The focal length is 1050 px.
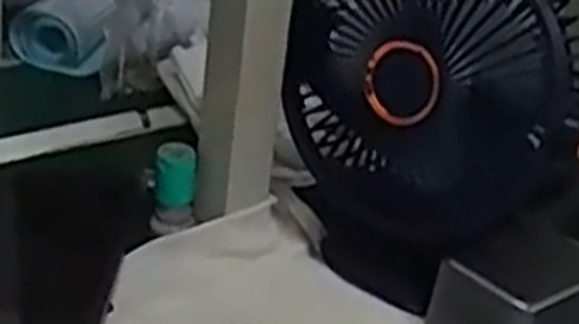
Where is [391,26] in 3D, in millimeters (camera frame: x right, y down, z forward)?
(48, -64, 497)

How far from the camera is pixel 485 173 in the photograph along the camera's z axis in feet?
1.68

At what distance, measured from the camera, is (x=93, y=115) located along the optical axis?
722 millimetres

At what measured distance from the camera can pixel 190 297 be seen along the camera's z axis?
1.751 feet

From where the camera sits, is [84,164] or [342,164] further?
[84,164]

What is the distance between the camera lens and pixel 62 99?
74.3 centimetres

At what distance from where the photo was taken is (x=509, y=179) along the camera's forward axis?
1.647ft

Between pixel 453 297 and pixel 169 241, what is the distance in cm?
15.3

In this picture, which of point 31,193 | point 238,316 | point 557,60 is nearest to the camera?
point 557,60

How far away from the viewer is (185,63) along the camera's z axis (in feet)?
2.47

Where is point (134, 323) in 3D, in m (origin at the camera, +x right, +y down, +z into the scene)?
(-0.076, 0.079, 0.512)

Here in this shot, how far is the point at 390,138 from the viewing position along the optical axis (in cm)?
53.7

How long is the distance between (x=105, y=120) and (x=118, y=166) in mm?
48

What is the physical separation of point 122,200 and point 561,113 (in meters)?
0.32

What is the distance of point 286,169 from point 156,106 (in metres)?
0.14

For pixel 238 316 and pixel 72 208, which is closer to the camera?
pixel 238 316

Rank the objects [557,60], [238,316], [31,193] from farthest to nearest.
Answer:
1. [31,193]
2. [238,316]
3. [557,60]

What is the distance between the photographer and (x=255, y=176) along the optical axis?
56.8 cm

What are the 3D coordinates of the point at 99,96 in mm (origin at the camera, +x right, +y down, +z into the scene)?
(-135, -47, 739)

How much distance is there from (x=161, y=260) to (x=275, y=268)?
6.1 cm

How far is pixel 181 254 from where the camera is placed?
560 millimetres

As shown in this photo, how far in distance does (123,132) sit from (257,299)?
0.21m

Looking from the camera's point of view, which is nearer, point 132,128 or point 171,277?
point 171,277
